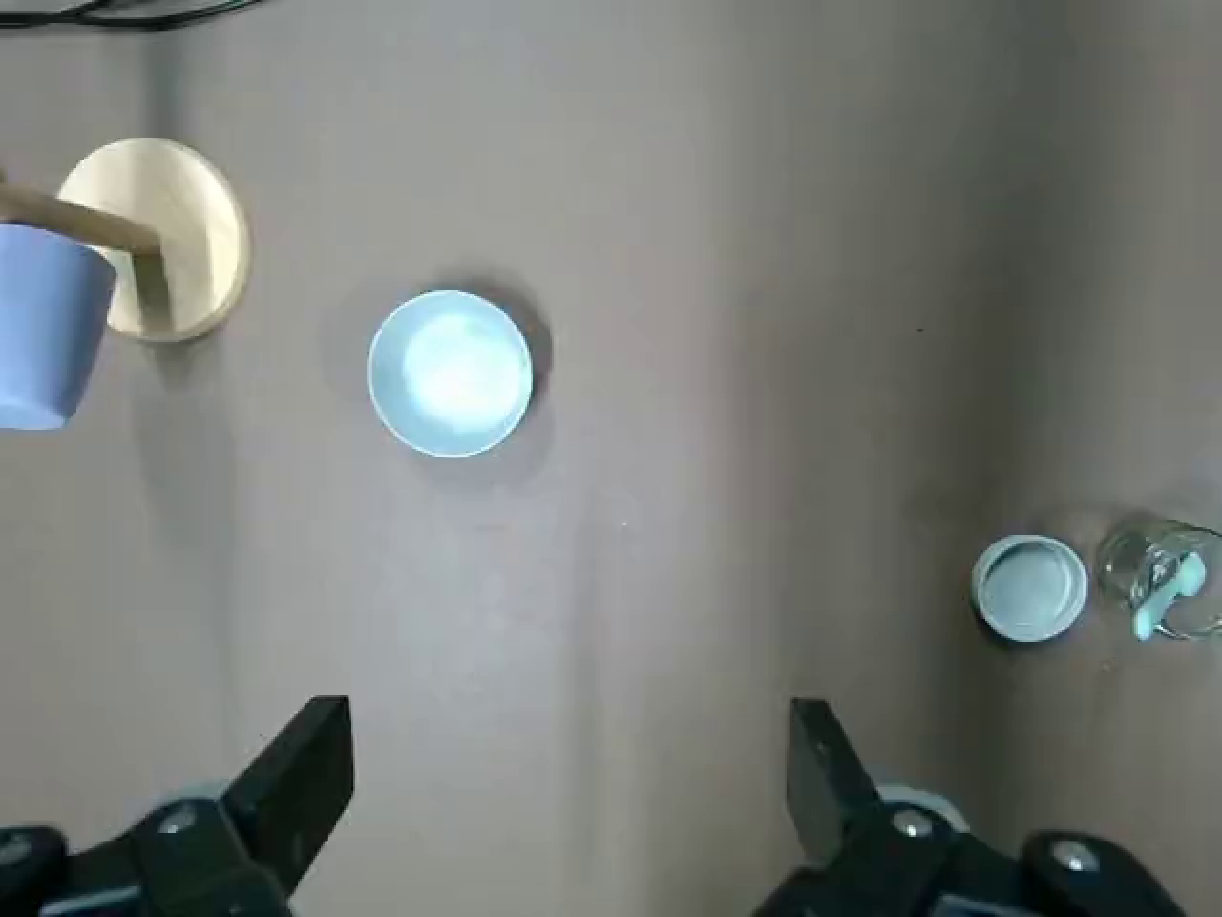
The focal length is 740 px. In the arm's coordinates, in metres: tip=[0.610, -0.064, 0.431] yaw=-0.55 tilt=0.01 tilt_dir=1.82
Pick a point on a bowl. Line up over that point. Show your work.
Bowl: at (447, 373)
Going straight down, the gripper lands at: (617, 468)
Gap right in the image ≈ -0.130 m
Gap up in the image ≈ 0.075 m
Image right, in the arm's axes = (cos(yaw), sin(yaw)) = (cos(-0.55), sin(-0.55)) = (0.853, -0.523)
Image up, in the arm's axes = (-sin(yaw), cos(yaw)) = (0.523, 0.853)
Move = gap right · image right + gap up · image up = -0.130 · (0.853, -0.523) + 0.075 · (0.523, 0.853) = (-0.072, 0.132) m
New position = tip + move = (0.610, -0.064) + (-0.072, 0.132) = (0.538, 0.068) m
Distance to move = √((-0.072)² + 0.132²) = 0.150 m
Lined up before the move (within 0.02 m)? 0.150 ≥ 0.02, so no
